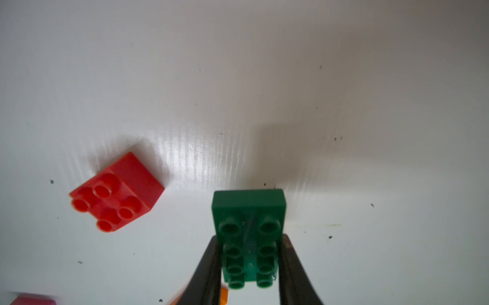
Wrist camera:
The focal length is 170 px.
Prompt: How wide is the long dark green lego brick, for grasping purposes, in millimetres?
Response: 30mm.

